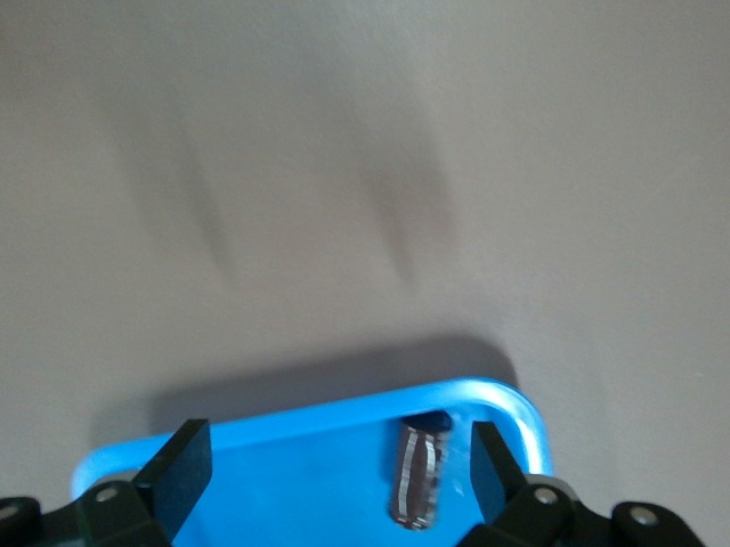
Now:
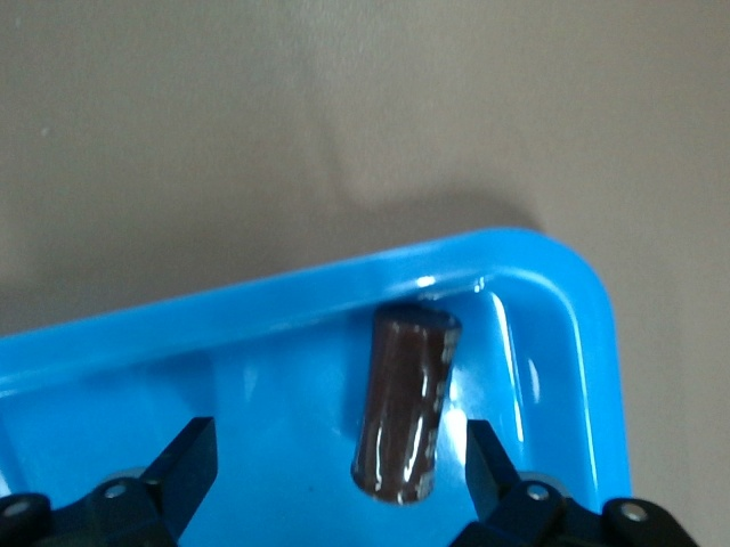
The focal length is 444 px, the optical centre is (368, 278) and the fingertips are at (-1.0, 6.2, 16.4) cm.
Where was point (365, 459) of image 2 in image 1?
[393, 502]
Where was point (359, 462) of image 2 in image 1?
[390, 503]
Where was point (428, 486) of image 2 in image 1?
[432, 520]
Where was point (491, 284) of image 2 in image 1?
[472, 407]
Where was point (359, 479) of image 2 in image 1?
[390, 513]
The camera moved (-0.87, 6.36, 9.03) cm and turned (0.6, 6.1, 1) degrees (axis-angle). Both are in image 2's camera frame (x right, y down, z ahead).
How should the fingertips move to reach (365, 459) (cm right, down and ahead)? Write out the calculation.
Match in image 1: (393, 502)
Lens distortion: small
Without the rotation = (393, 502) rotated by (-0.6, -6.1, -1) degrees = (350, 508)
Parallax in y = 508 - 459 = 49 px
Pixels from centre = 508 - 278 = 230 px
Depth = (focal length × move down - pixels from centre × move ahead) / parallax = (444 × 6.36 - 230 × 9.03) / 49 = (2823.84 - 2076.9) / 49 = 746.94 / 49 = 15.2 cm
Right of the camera = (x - centre x) × depth / focal length = (365 - 368) × 15.2 / 444 = -0.1 cm
Down from the camera = (y - centre y) × depth / focal length = (459 - 278) × 15.2 / 444 = 6.2 cm
Offset = (right, down, depth) - fingertips = (-0.1, 6.2, 15.2) - (-1.0, 6.2, 16.4) = (0.9, 0.0, -1.2) cm
If I closed now, would that point be between the fingertips? yes
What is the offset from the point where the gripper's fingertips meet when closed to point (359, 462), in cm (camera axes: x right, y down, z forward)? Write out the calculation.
Match in image 1: (390, 503)
Lens distortion: small
Without the rotation = (390, 503) rotated by (-0.6, -6.1, -1) degrees = (347, 509)
Parallax in y = 509 - 462 = 47 px
Pixels from centre = 509 - 278 = 231 px
Depth = (focal length × move down - pixels from centre × move ahead) / parallax = (444 × 6.36 - 231 × 9.03) / 47 = (2823.84 - 2085.93) / 47 = 737.91 / 47 = 15.7 cm
Right of the camera = (x - centre x) × depth / focal length = (359 - 368) × 15.7 / 444 = -0.3 cm
Down from the camera = (y - centre y) × depth / focal length = (462 - 278) × 15.7 / 444 = 6.5 cm
Offset = (right, down, depth) - fingertips = (-0.3, 6.5, 15.7) - (-1.0, 6.2, 16.4) = (0.7, 0.3, -0.7) cm
If I closed now, would that point be between the fingertips? yes
